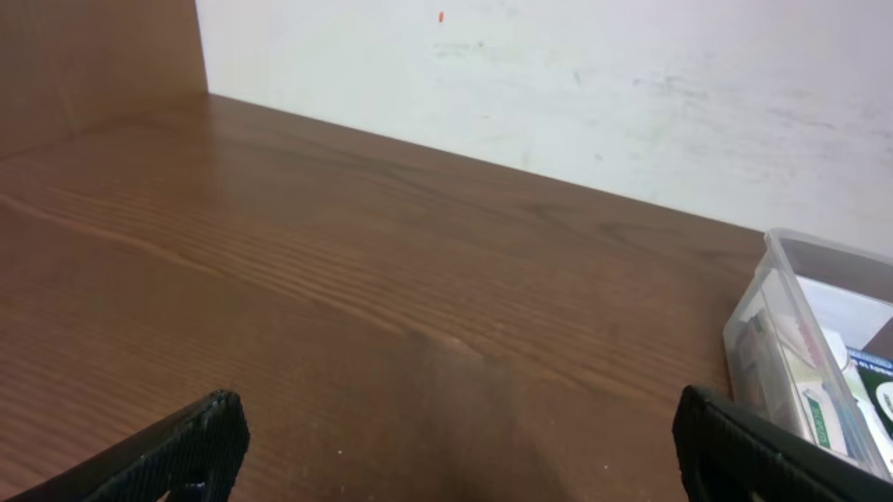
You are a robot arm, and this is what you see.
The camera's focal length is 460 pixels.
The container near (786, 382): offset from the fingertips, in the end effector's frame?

right 20.5 centimetres; down 12.0 centimetres; forward 14.0 centimetres

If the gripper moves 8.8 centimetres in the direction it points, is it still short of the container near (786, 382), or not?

yep

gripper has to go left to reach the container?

nope

